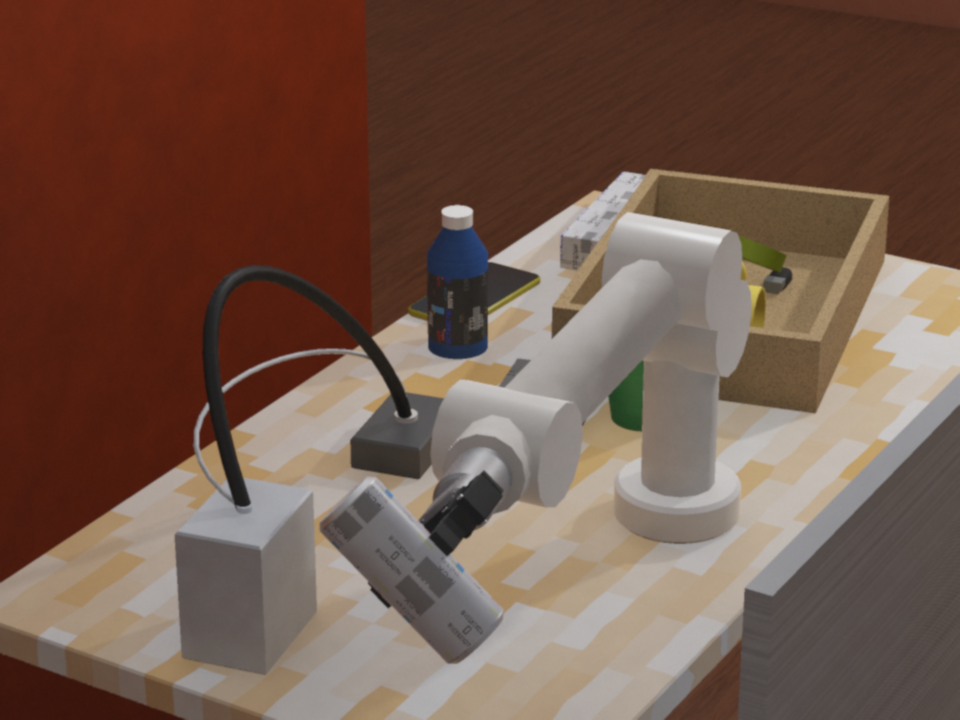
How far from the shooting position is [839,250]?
2758mm

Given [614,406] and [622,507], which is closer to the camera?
[622,507]

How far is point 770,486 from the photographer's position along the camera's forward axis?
7.563 feet

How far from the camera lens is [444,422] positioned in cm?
197.7

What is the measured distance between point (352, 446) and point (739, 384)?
0.385m

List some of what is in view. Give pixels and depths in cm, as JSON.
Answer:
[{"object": "bottle", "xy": [457, 288], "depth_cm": 251.0}]

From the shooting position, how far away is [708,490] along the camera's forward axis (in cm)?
222.5

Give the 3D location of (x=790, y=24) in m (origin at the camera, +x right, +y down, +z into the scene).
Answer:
(0.724, -0.782, 6.024)

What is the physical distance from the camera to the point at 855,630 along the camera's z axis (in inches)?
71.85

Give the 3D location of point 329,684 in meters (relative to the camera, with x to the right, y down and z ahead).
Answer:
(-0.117, 0.253, 2.013)

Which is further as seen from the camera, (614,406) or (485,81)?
(485,81)

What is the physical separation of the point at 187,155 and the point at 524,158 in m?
2.493

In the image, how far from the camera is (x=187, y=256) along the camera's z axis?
2.834m

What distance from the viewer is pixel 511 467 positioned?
6.323ft

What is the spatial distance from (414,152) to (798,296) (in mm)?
2669

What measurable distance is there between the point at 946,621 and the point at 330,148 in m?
1.244

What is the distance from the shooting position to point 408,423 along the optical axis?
234.7 cm

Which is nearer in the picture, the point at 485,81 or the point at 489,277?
the point at 489,277
